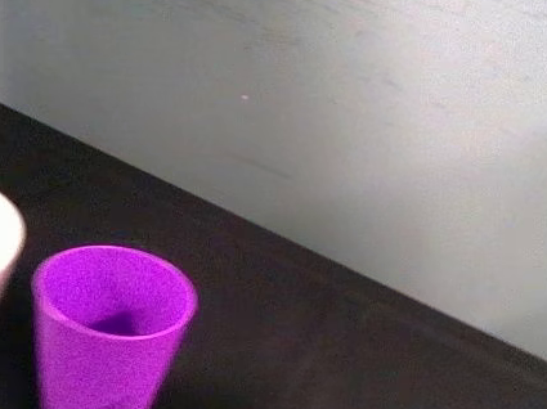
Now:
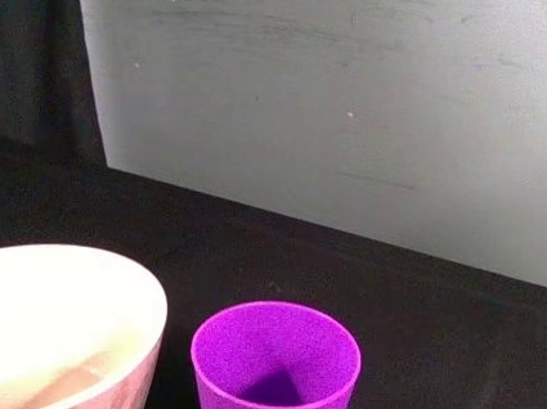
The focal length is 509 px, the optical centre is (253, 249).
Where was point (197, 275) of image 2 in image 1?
[62, 220]
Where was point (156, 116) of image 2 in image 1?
[48, 53]
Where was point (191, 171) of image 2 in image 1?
[76, 119]
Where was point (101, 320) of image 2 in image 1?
out of view
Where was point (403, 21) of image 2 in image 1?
[306, 20]
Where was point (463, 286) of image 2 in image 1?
[309, 269]
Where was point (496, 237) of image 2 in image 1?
[352, 236]
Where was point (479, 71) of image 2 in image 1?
[363, 83]
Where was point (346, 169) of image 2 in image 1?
[232, 148]
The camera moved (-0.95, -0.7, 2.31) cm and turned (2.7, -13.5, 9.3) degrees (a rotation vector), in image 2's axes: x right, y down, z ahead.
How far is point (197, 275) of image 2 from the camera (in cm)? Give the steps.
Match in image 1: (62, 220)
Lens distortion: small
Corrected for the turn = (62, 220) rotated by (-2.7, 13.5, -9.3) degrees = (189, 265)
Disparity in y = 265 - 275 = -10 px
Pixels from centre = 265 - 249 = 16 px
Depth = (focal length × move down - pixels from centre × move ahead) / disparity = (509 × (-0.7) - 16 × 2.31) / (-10) = (-356.3 - 36.96) / (-10) = -393.26 / (-10) = 39.3 cm
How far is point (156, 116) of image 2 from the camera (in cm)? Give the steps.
Match in image 1: (48, 53)
Lens distortion: small
Corrected for the turn = (48, 53) rotated by (-2.7, 13.5, -9.3) degrees = (155, 116)
Disparity in x = 155 - 156 = -1 px, too small to triangulate
Depth by eye ≈ 92.3 cm
